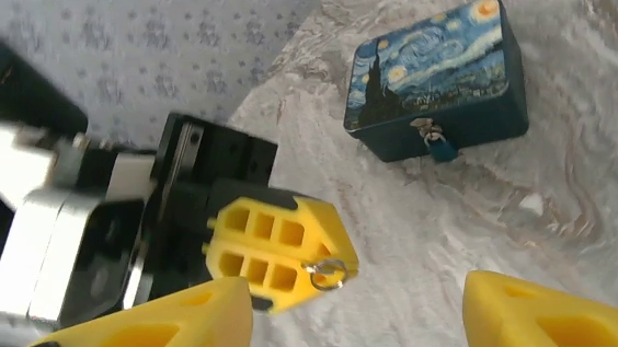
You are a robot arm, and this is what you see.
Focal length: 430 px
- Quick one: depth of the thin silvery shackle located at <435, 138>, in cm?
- approximately 42.9 centimetres
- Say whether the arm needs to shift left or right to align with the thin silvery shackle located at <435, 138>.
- right
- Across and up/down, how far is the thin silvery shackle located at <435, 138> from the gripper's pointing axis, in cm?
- right by 8.1 centimetres; down by 12.2 centimetres
